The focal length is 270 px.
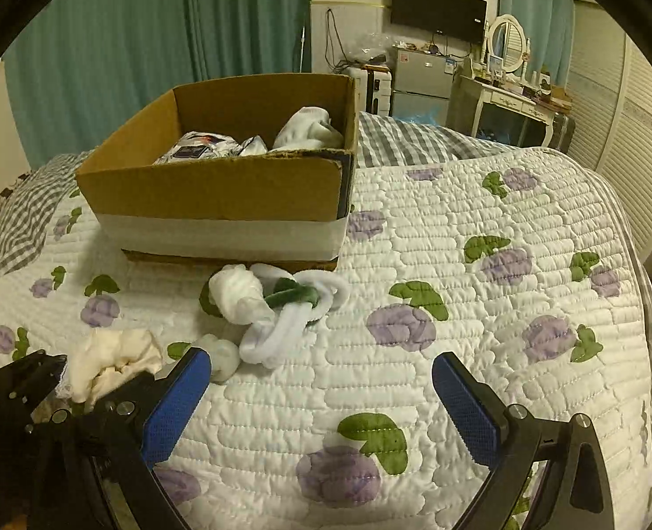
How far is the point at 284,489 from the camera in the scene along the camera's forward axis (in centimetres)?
11.5

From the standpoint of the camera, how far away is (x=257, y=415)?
5.59 inches

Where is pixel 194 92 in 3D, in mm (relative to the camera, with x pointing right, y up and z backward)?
(-154, 206, -247)

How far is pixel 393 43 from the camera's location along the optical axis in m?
1.294

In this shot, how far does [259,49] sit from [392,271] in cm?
210.5

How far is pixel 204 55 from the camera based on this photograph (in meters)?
1.439

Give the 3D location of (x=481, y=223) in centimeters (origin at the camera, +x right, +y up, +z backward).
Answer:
(15.3, 4.2, -23.5)

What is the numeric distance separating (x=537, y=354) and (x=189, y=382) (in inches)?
7.78

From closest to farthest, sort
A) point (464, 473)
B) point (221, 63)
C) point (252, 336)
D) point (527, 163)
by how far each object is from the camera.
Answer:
point (464, 473) < point (252, 336) < point (527, 163) < point (221, 63)

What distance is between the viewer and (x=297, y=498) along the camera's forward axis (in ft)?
0.365

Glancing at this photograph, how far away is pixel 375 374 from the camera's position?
6.36 inches

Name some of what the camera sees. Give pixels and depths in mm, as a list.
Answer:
- grey checked sheet [402, 145]: 357 mm
- white quilt [455, 329]: 179 mm
- cardboard box [216, 189]: 147 mm

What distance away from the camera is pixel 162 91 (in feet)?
4.018

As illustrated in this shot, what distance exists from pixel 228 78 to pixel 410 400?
0.348 meters

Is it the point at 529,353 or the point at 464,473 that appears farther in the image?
the point at 529,353

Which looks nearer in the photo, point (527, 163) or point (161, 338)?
point (161, 338)

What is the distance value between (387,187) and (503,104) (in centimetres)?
184.6

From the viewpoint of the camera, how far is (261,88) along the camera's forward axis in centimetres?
25.1
